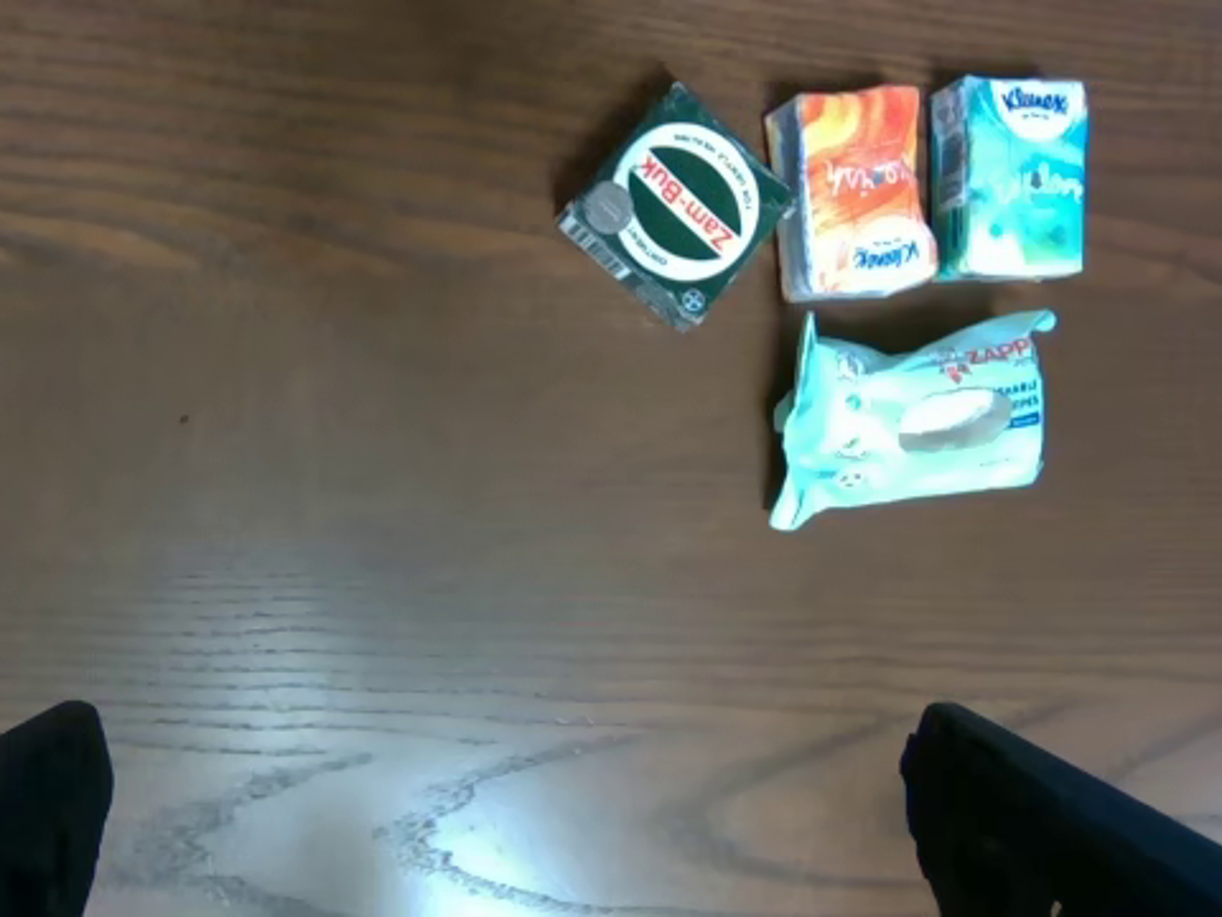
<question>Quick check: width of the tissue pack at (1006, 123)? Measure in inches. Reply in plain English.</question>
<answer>The estimated width of the tissue pack at (1006, 123) is 2.2 inches.</answer>
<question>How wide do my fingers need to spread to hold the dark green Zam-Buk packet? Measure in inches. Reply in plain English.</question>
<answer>The real width of the dark green Zam-Buk packet is roughly 2.4 inches.</answer>
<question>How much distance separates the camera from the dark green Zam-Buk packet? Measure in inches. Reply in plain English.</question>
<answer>The depth of the dark green Zam-Buk packet is 11.7 inches.</answer>
